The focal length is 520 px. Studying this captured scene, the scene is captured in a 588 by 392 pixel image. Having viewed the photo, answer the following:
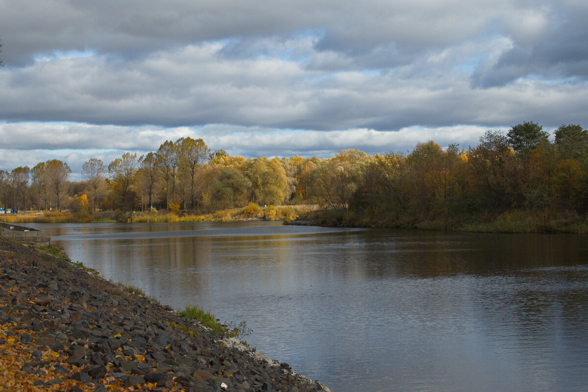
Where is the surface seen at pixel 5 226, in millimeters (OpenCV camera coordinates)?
(-25268, 2636, 45562)

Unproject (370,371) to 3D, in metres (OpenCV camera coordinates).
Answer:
(1.46, 3.35, 9.92)

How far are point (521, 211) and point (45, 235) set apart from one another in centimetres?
3940

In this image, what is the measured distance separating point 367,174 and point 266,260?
3875 cm

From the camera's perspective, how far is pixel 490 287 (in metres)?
18.6

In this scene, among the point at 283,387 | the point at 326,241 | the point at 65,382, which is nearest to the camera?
the point at 65,382

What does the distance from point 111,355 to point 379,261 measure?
71.9ft

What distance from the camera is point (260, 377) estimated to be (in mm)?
7762

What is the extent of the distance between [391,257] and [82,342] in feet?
78.2

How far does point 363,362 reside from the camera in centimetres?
1043

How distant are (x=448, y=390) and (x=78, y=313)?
6235 millimetres

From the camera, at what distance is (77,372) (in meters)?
5.74

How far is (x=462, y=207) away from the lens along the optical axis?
53281 millimetres

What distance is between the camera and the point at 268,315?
14.6 m

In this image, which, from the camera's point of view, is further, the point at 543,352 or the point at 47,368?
the point at 543,352

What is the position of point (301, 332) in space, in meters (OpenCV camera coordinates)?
(0.17, 3.34, 12.74)

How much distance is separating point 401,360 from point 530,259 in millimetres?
18704

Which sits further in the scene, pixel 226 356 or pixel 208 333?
pixel 208 333

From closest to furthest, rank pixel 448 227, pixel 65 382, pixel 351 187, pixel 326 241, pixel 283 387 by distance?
pixel 65 382 < pixel 283 387 < pixel 326 241 < pixel 448 227 < pixel 351 187

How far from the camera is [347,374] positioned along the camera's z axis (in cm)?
984

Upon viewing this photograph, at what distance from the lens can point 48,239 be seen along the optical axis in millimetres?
35344

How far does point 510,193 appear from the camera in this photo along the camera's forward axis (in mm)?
49125

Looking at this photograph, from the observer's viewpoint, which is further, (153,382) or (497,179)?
(497,179)
